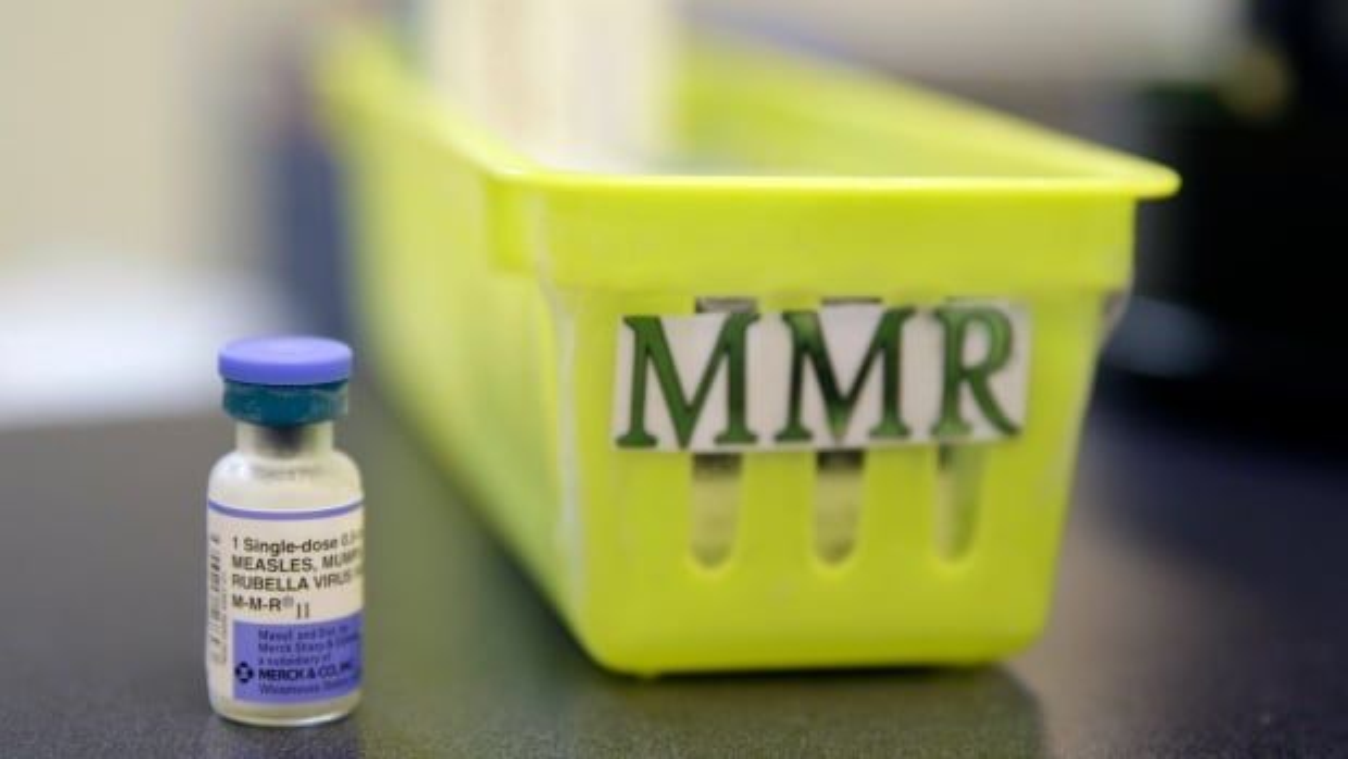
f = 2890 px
Let me know whether the surface at [1246, 35] is farther from the camera than 20 cm. yes
Estimate the camera's range to the purple vial cap at [285, 362]. Report lengths in centimeters. Around 32.3 cm.
Now find how far the letter m at [672, 388] is from the yellow plastic bin at [757, 244]. Report lengths in centimeters. Just about 1.9 cm.
Estimate the camera's range to the bin slot at [716, 477]. Report lengths in centimeters. Estimated at 34.7 cm.
